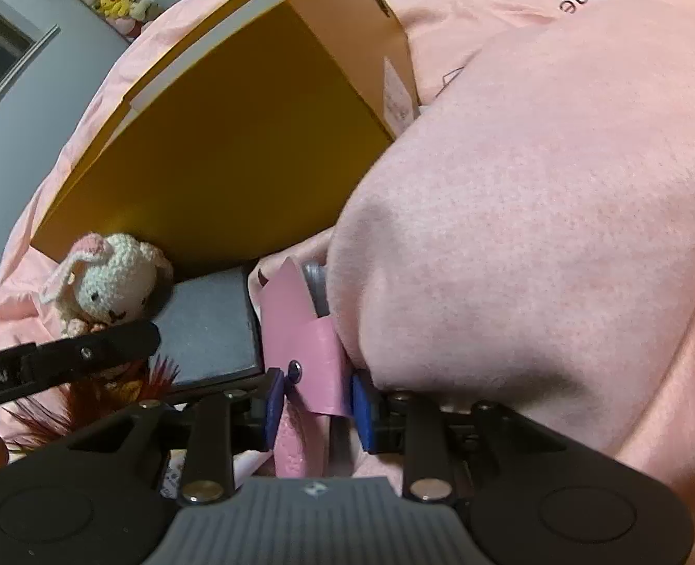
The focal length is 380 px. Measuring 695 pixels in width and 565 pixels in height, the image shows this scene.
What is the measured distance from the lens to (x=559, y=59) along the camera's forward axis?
0.284 ft

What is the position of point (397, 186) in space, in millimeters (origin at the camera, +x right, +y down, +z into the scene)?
(14, -27, 105)

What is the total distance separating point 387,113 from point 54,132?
177.8 centimetres

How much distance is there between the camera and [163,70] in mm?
326

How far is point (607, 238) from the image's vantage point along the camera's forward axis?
66 millimetres

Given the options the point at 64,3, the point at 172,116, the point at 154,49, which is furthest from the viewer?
the point at 64,3

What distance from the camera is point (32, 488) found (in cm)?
4.1

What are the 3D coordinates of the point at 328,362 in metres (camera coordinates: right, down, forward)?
(-0.006, 0.026, 0.126)

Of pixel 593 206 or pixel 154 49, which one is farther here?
pixel 154 49

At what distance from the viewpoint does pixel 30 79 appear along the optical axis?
1.11 meters

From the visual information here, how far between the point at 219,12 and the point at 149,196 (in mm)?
212

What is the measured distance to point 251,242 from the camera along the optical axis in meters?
0.22

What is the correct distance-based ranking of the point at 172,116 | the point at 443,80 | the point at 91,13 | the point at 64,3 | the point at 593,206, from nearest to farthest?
the point at 593,206 < the point at 172,116 < the point at 443,80 < the point at 64,3 < the point at 91,13

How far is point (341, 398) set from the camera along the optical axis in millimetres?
122

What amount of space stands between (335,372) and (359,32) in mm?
161

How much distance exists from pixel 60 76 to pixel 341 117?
6.399 feet

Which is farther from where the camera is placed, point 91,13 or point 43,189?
point 91,13

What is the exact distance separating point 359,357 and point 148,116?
0.463ft

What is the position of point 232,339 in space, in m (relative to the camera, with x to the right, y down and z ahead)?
(-0.063, 0.031, 0.206)

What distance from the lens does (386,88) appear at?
0.17 metres

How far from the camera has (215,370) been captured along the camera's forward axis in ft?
0.65

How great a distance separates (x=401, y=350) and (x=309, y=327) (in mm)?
44

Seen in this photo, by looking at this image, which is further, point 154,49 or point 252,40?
point 154,49
